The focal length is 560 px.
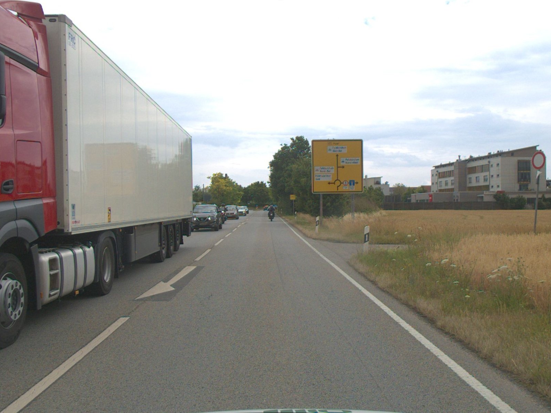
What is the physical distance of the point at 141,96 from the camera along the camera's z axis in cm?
1236

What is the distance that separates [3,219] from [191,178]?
1480 centimetres

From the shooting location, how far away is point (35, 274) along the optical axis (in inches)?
269

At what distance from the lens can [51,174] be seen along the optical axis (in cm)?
727

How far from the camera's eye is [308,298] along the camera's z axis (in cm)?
920

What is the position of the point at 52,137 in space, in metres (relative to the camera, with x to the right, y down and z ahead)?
(-2.94, -0.87, 7.35)

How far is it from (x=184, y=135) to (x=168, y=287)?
942 centimetres

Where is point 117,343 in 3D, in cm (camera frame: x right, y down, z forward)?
(-174, 144, 614)

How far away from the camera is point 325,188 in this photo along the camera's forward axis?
124 ft

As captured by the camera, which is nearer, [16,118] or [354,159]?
[16,118]

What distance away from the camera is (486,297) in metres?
8.47

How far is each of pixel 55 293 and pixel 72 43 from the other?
137 inches

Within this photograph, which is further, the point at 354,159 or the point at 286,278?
the point at 354,159

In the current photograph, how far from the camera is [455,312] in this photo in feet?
24.6

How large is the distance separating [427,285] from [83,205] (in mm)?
5748

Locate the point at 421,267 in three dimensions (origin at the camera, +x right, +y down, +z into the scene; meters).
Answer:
(3.30, 1.32, 12.56)

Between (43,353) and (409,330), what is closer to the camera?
(43,353)

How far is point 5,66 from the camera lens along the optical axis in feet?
20.1

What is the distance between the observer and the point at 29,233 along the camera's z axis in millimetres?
6577

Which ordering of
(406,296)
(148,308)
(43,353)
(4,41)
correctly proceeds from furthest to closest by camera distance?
(406,296) > (148,308) > (4,41) > (43,353)

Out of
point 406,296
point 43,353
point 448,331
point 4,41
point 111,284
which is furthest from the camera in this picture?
point 111,284

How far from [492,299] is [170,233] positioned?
10.6 meters

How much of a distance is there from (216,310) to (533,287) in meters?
4.71
